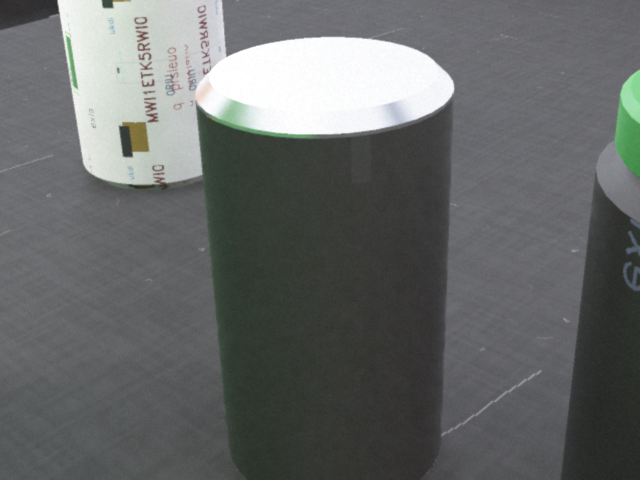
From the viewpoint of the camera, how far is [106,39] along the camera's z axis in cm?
43.6

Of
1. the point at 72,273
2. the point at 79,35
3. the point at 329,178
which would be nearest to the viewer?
the point at 329,178

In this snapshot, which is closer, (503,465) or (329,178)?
(329,178)

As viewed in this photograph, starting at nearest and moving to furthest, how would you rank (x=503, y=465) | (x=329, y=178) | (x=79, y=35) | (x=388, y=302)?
(x=329, y=178)
(x=388, y=302)
(x=503, y=465)
(x=79, y=35)

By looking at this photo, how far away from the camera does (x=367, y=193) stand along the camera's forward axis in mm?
230

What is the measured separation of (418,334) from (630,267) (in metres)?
0.07

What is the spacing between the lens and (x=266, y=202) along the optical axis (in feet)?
0.77

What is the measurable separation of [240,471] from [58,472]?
5.8cm

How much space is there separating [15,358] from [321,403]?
5.76 inches

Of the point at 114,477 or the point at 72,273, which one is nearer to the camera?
the point at 114,477

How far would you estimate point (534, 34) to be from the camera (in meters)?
0.69

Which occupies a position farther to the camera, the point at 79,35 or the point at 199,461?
the point at 79,35

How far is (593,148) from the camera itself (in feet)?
1.66

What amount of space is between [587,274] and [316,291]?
0.07m

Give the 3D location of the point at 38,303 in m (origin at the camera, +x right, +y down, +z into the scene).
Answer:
(-0.112, 0.025, 0.387)

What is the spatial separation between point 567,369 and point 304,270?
0.454 ft

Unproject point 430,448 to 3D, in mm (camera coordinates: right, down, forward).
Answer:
(32, 61, 284)

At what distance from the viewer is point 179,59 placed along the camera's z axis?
445 mm

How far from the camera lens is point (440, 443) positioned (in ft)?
0.97

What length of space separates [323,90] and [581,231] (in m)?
0.22

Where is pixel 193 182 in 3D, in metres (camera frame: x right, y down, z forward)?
(-0.062, -0.028, 0.481)

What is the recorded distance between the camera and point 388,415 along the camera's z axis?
264 millimetres

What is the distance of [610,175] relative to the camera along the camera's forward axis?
0.22m
